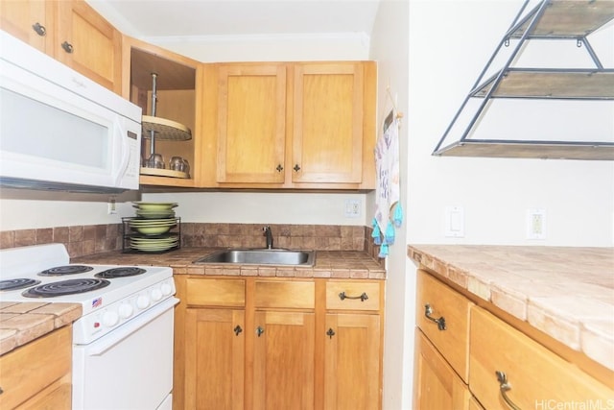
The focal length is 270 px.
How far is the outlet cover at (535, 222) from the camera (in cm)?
99.7
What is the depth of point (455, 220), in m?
1.015
